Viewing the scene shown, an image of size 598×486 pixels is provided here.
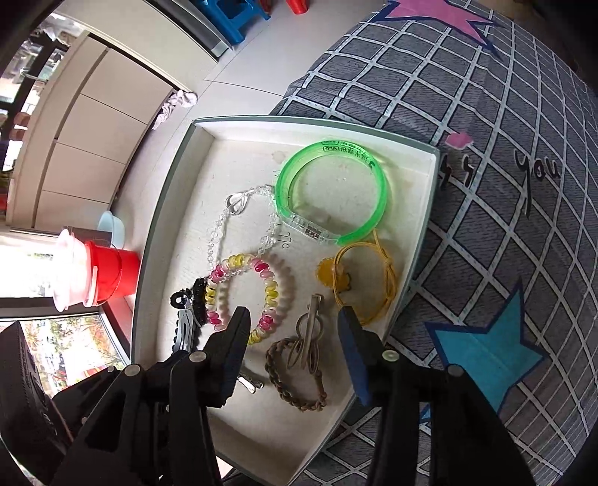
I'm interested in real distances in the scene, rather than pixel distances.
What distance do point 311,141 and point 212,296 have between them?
14.3 cm

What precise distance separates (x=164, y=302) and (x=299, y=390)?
161 millimetres

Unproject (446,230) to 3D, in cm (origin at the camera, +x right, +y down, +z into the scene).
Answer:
(10.2, -1.7, 12.8)

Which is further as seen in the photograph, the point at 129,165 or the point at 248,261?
the point at 129,165

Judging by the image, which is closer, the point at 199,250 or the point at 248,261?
the point at 248,261

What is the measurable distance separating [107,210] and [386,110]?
1.685 metres

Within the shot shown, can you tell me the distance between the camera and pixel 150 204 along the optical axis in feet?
3.450

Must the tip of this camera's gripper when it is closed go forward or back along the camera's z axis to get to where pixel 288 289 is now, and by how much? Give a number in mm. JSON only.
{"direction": "forward", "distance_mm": 31}

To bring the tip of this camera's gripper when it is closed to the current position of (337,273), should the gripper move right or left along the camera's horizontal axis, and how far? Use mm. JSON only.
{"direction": "right", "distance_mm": 27}

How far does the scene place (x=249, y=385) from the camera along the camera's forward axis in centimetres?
16.6

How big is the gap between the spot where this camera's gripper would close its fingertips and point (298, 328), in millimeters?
28

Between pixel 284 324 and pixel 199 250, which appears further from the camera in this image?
pixel 199 250

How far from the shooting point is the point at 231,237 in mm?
181

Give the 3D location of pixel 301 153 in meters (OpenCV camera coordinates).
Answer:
(0.006, -0.072, 0.151)

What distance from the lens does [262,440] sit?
0.537 ft

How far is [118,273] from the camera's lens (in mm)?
892

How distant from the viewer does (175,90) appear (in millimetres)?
1020

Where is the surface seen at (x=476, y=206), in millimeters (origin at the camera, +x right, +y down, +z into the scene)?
(127, -34, 119)

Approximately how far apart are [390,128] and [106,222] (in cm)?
157.3

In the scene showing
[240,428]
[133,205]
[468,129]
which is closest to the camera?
[468,129]

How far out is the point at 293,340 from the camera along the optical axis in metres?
0.156

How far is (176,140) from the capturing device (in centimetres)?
101.5

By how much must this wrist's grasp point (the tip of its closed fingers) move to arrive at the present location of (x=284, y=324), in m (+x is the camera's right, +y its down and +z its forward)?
(-0.007, 0.013, 0.030)

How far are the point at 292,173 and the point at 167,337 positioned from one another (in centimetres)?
20.5

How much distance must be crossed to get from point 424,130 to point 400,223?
3.08 inches

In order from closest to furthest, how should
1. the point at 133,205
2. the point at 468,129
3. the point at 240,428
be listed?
the point at 468,129, the point at 240,428, the point at 133,205

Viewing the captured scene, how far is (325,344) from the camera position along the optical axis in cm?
14.9
